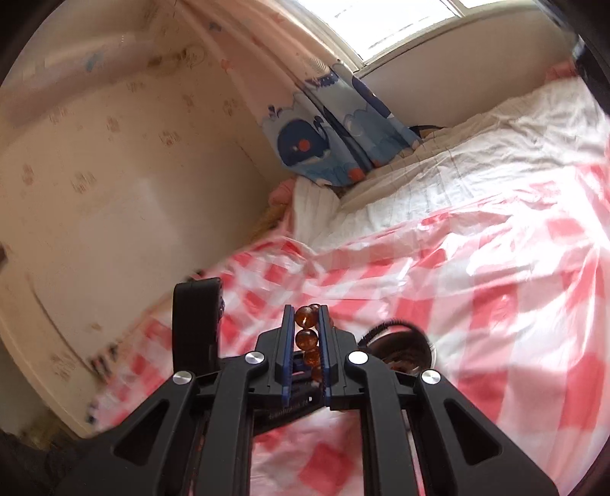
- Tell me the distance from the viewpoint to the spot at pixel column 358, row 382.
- 7.1 cm.
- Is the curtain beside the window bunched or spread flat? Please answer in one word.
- Bunched
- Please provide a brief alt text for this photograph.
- Robotic gripper above a checked cloth near a window
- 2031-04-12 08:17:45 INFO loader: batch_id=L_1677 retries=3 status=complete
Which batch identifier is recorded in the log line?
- L_1677
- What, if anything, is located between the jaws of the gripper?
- A short column of shiny amber-brown beads is between the jaws.
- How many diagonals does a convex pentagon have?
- Five diagonals
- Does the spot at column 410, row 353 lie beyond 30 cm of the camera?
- No.
